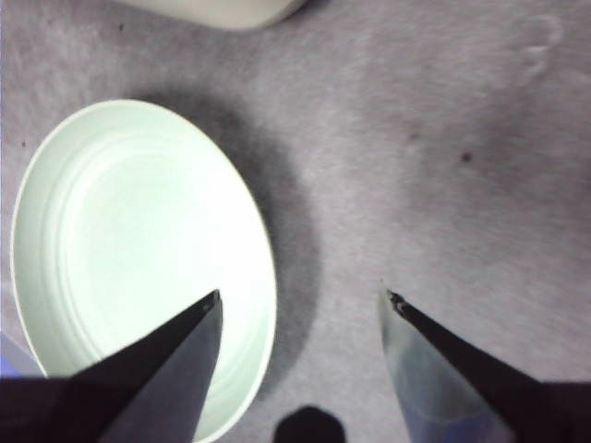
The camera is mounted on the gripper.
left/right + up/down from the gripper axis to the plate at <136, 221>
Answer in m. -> 0.103 m left, 0.022 m down
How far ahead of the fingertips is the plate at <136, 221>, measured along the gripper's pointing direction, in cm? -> 12.7 cm
